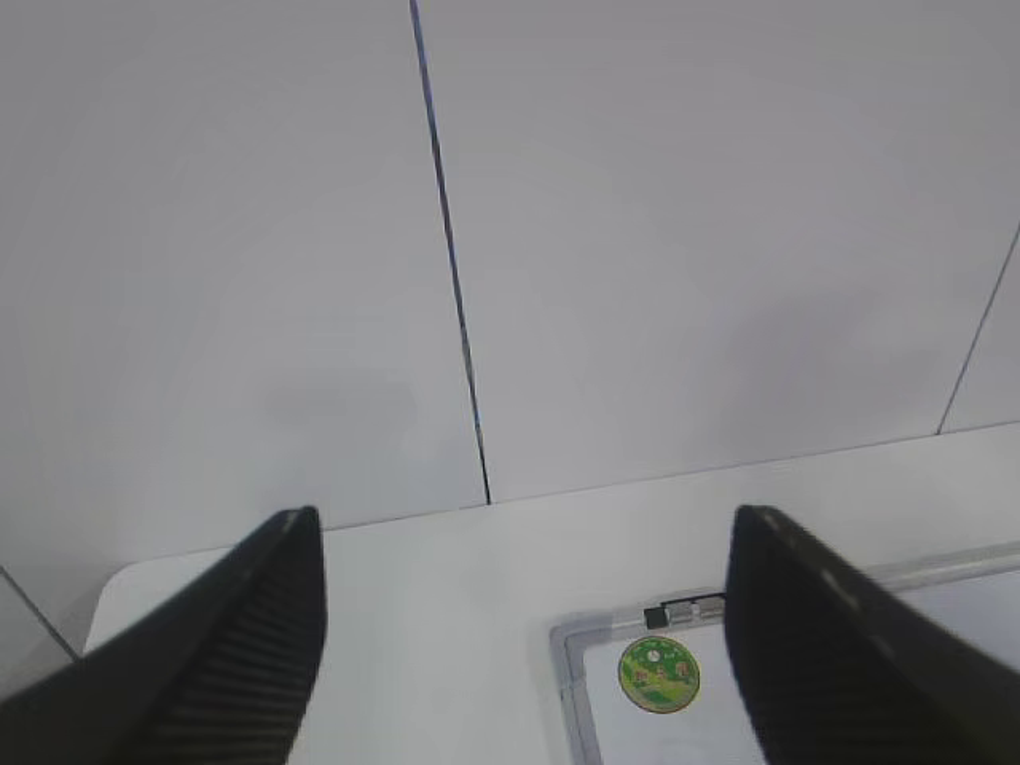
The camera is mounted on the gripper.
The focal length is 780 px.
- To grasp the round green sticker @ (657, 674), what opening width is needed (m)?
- 0.055 meters
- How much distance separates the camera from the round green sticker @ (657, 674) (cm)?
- 53.3 centimeters
